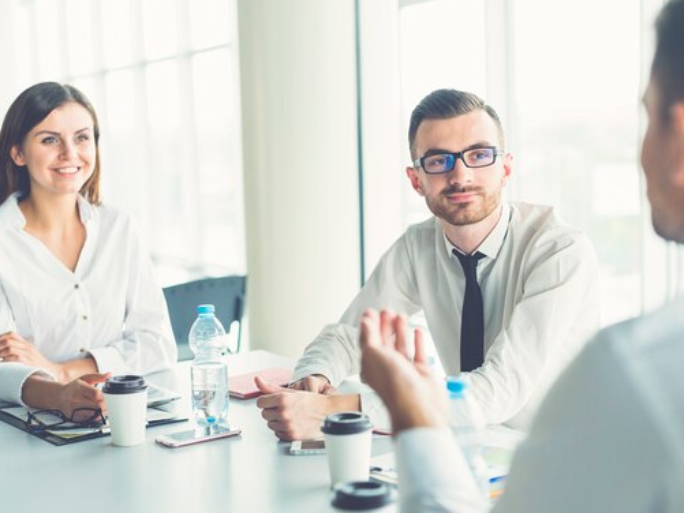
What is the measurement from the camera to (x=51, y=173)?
2.92 metres

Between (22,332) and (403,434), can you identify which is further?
(22,332)

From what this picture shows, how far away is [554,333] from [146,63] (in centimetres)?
675

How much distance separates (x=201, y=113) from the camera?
762 centimetres

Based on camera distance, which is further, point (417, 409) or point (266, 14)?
point (266, 14)

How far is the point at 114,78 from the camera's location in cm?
914

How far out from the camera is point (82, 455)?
80.6 inches

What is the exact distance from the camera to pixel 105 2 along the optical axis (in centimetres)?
910

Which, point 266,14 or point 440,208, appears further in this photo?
point 266,14

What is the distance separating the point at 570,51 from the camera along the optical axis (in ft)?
14.0

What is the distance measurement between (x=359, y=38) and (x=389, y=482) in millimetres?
3229

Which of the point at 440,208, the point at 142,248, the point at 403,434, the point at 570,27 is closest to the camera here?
the point at 403,434

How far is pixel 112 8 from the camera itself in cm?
903

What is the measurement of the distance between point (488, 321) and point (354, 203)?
2102mm

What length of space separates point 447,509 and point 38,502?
3.08ft

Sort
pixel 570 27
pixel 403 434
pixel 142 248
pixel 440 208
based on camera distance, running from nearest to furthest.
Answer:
pixel 403 434 < pixel 440 208 < pixel 142 248 < pixel 570 27

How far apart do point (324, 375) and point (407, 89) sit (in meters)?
3.00

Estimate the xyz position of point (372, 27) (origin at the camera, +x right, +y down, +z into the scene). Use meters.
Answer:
(0.15, -1.17, 4.70)

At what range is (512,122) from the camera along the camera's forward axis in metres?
4.47

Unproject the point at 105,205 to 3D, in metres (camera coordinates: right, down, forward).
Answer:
(-0.80, -0.17, 3.14)

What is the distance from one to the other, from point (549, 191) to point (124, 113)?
5615mm

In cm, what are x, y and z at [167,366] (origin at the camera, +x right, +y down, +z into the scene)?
(-54, 34, 285)

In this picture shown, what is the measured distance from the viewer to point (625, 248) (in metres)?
4.11
